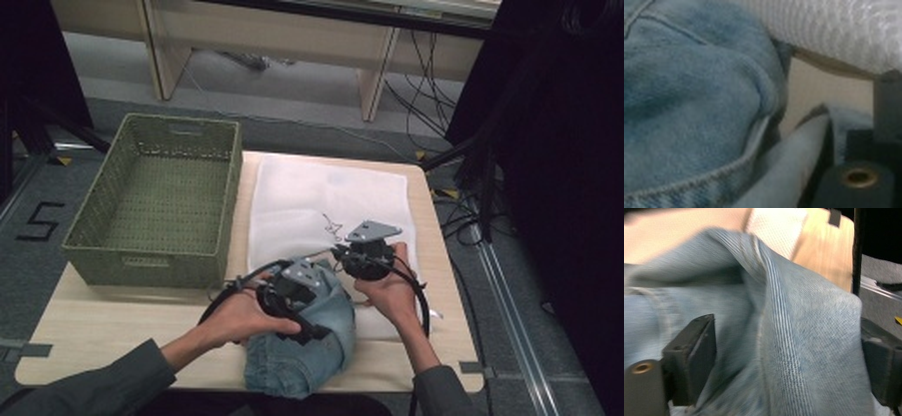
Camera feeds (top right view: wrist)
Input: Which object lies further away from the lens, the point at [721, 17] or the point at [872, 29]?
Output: The point at [721, 17].
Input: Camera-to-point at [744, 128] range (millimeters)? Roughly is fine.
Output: Approximately 153 mm.
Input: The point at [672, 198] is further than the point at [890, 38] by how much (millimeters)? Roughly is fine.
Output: Approximately 23 mm.
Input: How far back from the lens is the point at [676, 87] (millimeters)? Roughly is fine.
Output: Approximately 152 mm.
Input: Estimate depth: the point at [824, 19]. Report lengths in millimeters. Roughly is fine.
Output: Approximately 135 mm.
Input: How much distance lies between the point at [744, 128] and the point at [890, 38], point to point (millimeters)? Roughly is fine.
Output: Approximately 60 mm.
